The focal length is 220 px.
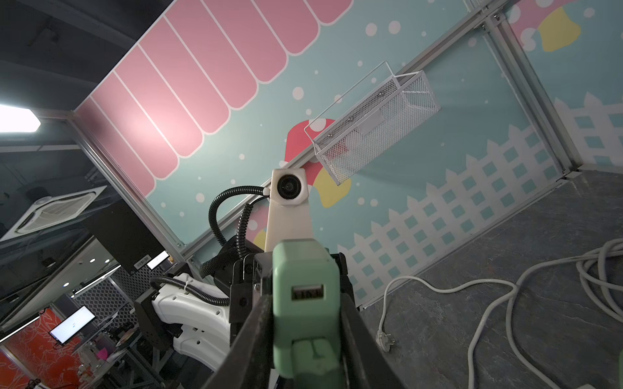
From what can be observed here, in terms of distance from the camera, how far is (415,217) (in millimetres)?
627

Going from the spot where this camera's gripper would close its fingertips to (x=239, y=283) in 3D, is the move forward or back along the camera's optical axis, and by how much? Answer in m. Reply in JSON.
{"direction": "forward", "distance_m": 0.091}

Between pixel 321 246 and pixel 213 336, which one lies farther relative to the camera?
pixel 213 336

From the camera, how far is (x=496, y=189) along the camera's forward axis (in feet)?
1.952

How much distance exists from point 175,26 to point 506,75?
0.858 m

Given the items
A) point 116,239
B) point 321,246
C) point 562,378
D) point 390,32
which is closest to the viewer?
point 321,246

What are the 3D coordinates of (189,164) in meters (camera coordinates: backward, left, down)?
(-0.652, 0.347, -0.061)

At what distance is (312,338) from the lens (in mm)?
81

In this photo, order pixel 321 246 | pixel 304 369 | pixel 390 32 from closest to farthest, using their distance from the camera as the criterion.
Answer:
pixel 304 369, pixel 321 246, pixel 390 32

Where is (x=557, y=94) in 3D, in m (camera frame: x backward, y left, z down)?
(-0.498, -0.576, -0.195)

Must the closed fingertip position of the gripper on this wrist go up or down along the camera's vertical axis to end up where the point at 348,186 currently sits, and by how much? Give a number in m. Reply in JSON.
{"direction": "up", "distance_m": 0.050}

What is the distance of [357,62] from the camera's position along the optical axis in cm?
56.4

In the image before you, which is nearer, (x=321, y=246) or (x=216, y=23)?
(x=321, y=246)

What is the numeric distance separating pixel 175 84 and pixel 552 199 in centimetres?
97.4

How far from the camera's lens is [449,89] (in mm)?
558

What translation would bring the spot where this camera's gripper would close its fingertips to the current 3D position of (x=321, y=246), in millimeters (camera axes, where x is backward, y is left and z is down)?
(-5, -8, -25)

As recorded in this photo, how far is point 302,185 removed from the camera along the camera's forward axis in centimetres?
19.7

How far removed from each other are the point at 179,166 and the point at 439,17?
789 mm

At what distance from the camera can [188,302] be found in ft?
1.125

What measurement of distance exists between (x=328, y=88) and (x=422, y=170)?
1.093 feet

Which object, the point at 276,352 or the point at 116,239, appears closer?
the point at 276,352

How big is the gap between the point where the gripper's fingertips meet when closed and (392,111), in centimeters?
41.7

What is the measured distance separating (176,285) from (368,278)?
52.3 centimetres

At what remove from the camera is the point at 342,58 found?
0.566 meters

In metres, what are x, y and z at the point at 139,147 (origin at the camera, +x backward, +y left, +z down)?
(-0.655, 0.501, -0.108)

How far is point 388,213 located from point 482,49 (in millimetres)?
445

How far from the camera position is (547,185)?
583mm
